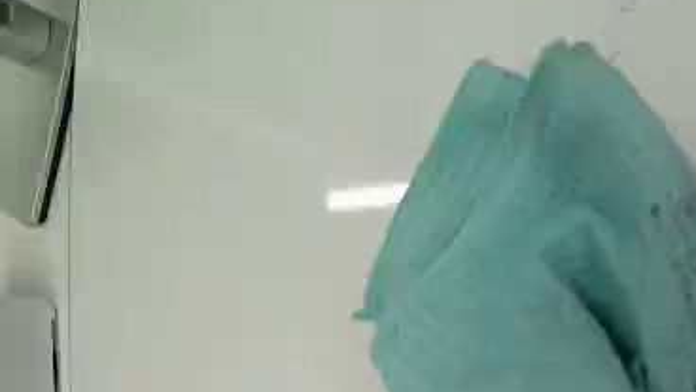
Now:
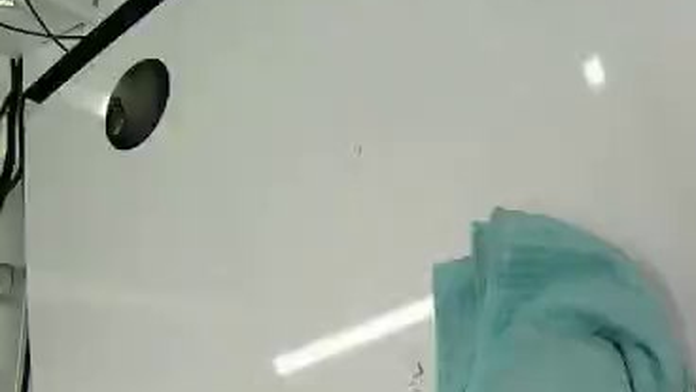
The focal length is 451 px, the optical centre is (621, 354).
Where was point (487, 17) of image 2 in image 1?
out of view
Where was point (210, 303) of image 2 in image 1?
[355, 147]
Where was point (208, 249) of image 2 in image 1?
[363, 64]
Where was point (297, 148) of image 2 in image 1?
out of view
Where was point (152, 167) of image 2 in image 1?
out of view
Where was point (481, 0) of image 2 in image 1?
out of view
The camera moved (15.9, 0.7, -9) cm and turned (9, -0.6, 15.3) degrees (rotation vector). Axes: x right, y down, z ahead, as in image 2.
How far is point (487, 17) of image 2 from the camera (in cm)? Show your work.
Match in image 1: out of view, so can't triangulate
Depth by eye ≈ 30.8 cm
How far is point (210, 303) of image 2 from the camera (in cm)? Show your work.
Match in image 1: (355, 147)
Lens distortion: small
Corrected for the turn = (355, 147) rotated by (-9, 0.6, -15.3) degrees = (339, 299)
Disparity in x = 339 - 210 = 129 px
Pixels from centre = 339 - 621 = -282 px
Depth = (focal length × move right - pixels from centre × move ahead) / disparity = (451 × 15.9 - (-282) × (-9)) / 129 = (7170.9 - 2538) / 129 = 4632.9 / 129 = 35.9 cm
